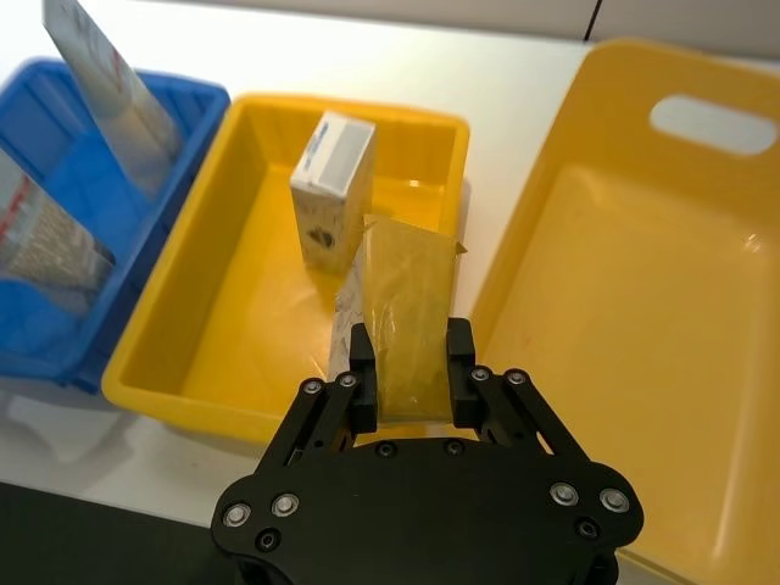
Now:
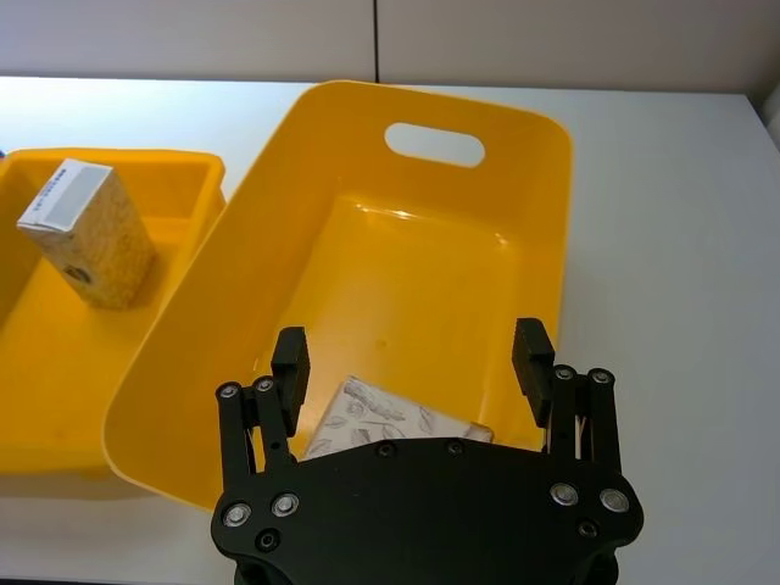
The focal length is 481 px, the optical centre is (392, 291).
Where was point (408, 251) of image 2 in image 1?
[643, 241]
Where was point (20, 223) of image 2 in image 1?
[293, 181]
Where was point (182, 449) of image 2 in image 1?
hidden
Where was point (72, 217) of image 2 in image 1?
[345, 180]
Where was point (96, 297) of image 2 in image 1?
[324, 261]
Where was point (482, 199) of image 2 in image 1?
[741, 191]
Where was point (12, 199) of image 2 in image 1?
[240, 146]
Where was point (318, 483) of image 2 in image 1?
on the gripper
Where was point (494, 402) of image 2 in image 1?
[754, 427]
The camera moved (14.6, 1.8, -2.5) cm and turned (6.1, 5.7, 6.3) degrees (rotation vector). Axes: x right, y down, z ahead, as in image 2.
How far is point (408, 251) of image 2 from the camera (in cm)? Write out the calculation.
Match in image 1: (643, 241)
Lens distortion: small
Without the rotation = (643, 241) rotated by (-6.1, -5.7, -6.3) degrees = (580, 270)
Disparity in x = 580 − 408 = 172 px
Pixels from centre = 580 − 392 = 188 px
Depth = (focal length × move right − pixels from centre × move ahead) ÷ disparity = (481 × 14.6 − 188 × (-2.5)) ÷ 172 = (7022.6 − (-470)) ÷ 172 = 7492.6 ÷ 172 = 43.6 cm
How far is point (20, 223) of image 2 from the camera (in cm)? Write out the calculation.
Match in image 1: (293, 181)
Lens distortion: small
Without the rotation = (293, 181) rotated by (-6.1, -5.7, -6.3) degrees = (235, 246)
Disparity in x = 235 − 20 = 215 px
Pixels from centre = 235 − 392 = -157 px
Depth = (focal length × move right − pixels from centre × move ahead) ÷ disparity = (481 × 14.6 − (-157) × (-2.5)) ÷ 215 = (7022.6 − 392.5) ÷ 215 = 6630.1 ÷ 215 = 30.8 cm
